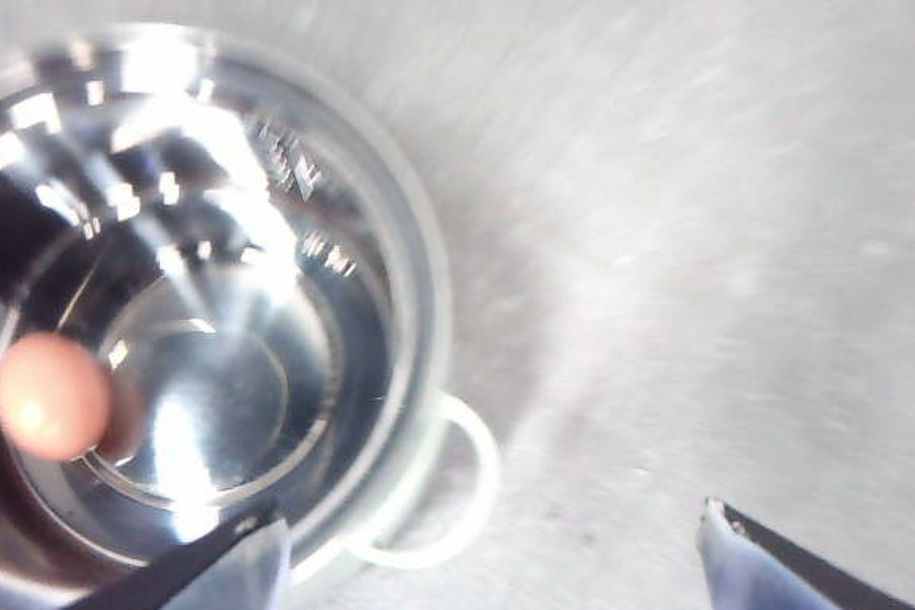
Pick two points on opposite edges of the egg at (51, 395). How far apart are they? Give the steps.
Physical size ~ 5.8 cm
Opposite edges: (35, 455), (68, 339)
Apparent size = sqrt((68 - 35)**2 + (455 - 339)**2) = 121 px
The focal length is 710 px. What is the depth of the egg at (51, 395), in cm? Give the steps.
Depth = focal length * physical size / apparent size = 710 * 5.8 / 121 = 34.0 cm
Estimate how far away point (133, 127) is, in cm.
30.5
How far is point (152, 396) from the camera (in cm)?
37.3
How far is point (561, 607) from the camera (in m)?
0.391
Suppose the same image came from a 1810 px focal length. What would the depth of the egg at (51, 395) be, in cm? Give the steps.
Depth = focal length * physical size / apparent size = 1810 * 5.8 / 121 = 86.8 cm
